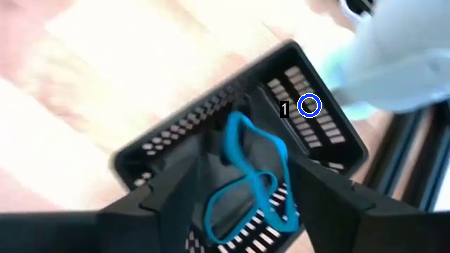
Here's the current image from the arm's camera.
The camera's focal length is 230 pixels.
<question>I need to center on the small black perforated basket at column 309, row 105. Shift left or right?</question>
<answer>Right</answer>
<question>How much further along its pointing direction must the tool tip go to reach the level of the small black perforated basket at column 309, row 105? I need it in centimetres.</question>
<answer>9.3 cm</answer>
